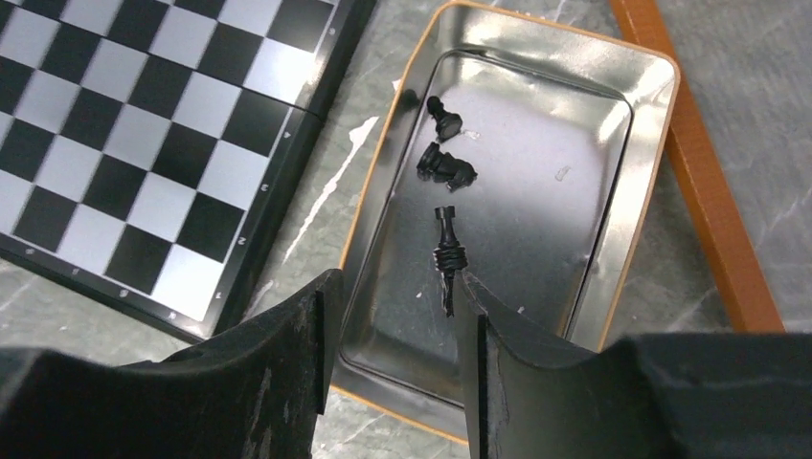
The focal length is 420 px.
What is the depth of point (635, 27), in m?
0.212
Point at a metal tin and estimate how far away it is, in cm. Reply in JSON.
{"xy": [559, 93], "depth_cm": 23.3}
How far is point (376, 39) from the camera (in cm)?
25.0
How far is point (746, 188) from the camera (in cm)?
22.2
